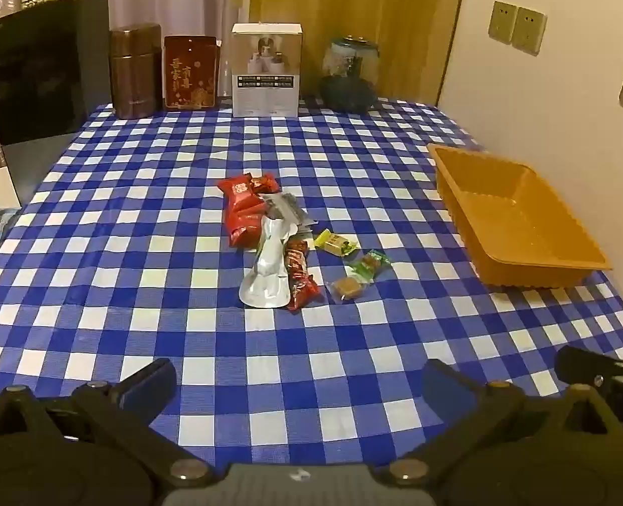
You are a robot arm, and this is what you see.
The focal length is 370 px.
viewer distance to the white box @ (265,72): 670 mm
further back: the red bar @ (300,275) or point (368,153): point (368,153)
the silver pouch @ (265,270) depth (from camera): 371 mm
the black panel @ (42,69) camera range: 698 mm
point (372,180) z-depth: 575 mm
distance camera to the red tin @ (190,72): 670 mm
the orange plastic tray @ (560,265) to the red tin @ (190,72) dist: 720 mm
